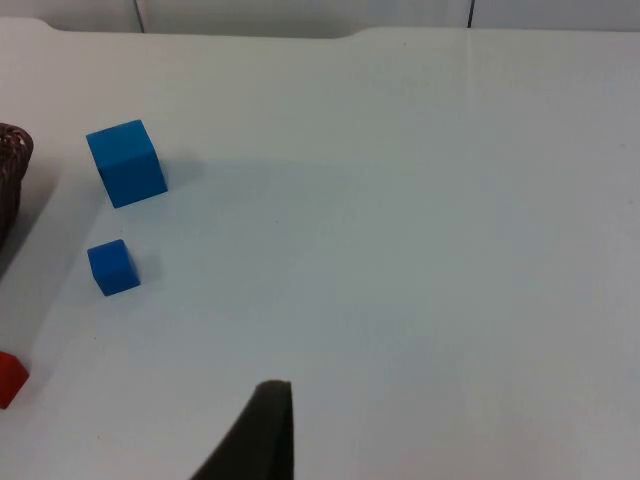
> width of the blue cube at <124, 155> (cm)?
4.8
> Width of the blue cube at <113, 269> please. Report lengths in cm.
3.0
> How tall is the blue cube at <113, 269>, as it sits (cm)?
2.8
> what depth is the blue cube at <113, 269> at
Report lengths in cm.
46.7
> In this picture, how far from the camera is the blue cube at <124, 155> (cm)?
51.4
